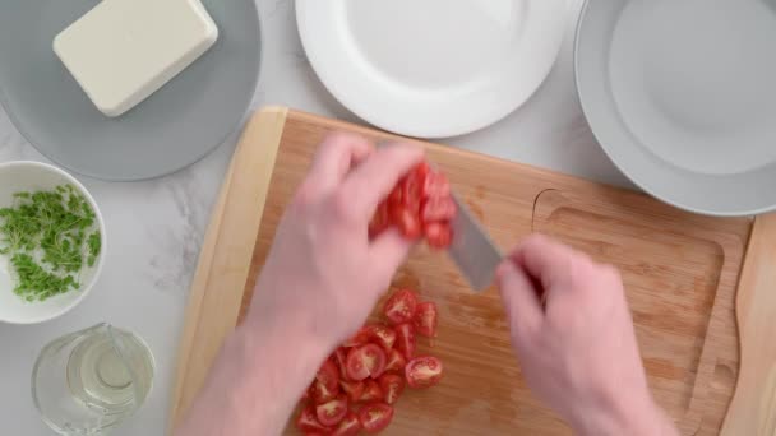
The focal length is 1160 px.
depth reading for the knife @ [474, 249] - 97.3 cm
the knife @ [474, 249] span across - 3.8 cm
